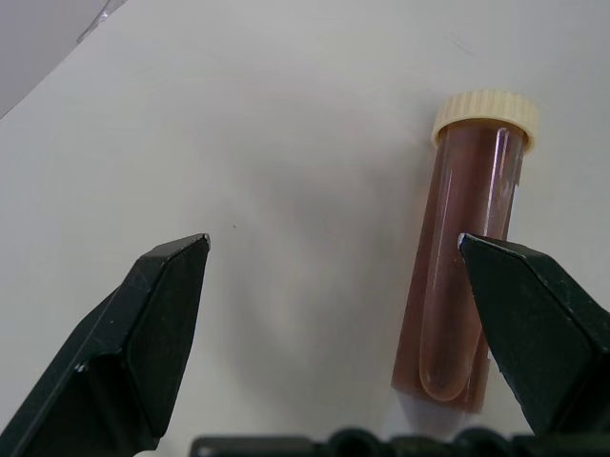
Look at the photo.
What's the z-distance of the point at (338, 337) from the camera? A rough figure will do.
Approximately 14 centimetres
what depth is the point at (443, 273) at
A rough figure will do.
Approximately 12 centimetres
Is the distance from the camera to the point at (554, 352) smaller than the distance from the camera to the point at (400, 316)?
Yes
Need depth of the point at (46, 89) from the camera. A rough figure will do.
Approximately 23 centimetres
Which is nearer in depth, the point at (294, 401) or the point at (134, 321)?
The point at (134, 321)
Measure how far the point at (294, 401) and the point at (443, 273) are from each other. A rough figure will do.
Approximately 7 centimetres
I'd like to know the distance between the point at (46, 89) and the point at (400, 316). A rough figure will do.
Approximately 24 centimetres
